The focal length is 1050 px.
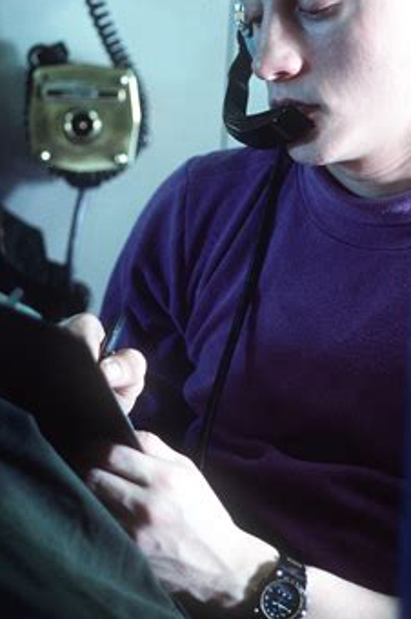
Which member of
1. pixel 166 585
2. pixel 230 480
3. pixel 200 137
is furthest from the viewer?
pixel 200 137

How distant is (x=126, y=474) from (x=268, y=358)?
258mm

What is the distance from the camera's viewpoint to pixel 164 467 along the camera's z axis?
86 centimetres

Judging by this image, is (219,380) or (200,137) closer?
(219,380)

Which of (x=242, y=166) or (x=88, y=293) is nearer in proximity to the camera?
(x=242, y=166)

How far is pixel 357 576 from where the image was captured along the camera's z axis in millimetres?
974

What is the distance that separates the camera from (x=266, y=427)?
108 centimetres

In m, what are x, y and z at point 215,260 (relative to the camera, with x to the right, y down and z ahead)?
(0.01, -0.06, 1.18)

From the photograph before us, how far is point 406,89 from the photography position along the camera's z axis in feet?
3.26

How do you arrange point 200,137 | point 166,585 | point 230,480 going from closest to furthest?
point 166,585 → point 230,480 → point 200,137

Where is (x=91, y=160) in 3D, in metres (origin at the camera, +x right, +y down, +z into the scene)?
(-0.17, -0.23, 1.58)

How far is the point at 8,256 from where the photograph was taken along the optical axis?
58.3 inches

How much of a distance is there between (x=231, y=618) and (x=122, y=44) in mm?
981

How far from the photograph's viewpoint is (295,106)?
1.01 m

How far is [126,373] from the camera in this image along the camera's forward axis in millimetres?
1037

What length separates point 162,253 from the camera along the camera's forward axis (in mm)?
1232

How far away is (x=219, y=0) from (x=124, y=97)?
0.70 ft

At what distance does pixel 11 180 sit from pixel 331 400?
817 millimetres

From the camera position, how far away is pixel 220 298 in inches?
45.4

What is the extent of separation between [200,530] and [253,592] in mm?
69

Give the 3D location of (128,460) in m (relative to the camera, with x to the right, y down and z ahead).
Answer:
(-0.06, 0.12, 0.86)

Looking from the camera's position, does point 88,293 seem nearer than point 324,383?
No

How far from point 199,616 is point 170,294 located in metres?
0.41
